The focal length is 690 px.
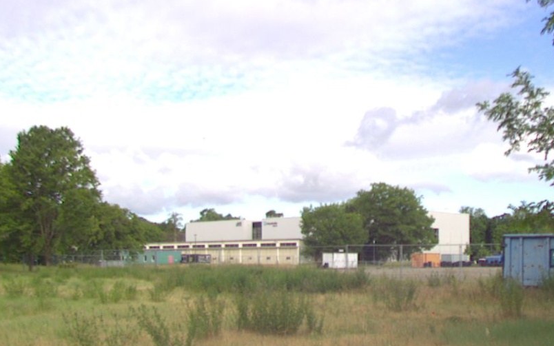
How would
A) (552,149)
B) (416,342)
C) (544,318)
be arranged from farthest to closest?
(544,318)
(416,342)
(552,149)

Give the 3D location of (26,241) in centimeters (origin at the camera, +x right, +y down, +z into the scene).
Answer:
(-1860, 503, 5187)

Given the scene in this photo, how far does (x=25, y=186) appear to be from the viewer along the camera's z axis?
171ft

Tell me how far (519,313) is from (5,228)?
153 ft

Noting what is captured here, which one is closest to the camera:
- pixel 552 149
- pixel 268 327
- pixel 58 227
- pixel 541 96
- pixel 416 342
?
pixel 552 149

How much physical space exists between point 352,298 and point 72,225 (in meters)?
36.4

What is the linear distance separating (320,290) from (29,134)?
39643mm

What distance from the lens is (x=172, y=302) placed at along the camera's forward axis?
74.0 ft

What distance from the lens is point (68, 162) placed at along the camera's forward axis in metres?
54.9

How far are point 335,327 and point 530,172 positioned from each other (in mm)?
6282

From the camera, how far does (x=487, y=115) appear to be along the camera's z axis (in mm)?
9688

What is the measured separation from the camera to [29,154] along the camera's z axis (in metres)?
52.8

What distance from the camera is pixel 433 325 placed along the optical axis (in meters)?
12.5

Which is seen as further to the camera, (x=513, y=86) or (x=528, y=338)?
(x=513, y=86)

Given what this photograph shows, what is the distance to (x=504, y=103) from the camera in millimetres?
9663

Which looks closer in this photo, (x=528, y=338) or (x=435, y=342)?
(x=528, y=338)

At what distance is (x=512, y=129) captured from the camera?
9.95 metres

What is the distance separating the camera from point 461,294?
693 inches

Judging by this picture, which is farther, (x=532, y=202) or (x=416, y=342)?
(x=416, y=342)

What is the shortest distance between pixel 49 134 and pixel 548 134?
2050 inches

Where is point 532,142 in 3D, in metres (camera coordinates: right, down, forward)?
(3.74, -0.43, 9.99)

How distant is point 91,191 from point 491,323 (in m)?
46.8

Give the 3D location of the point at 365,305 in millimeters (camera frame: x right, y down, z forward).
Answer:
(2331, 3376, 17663)
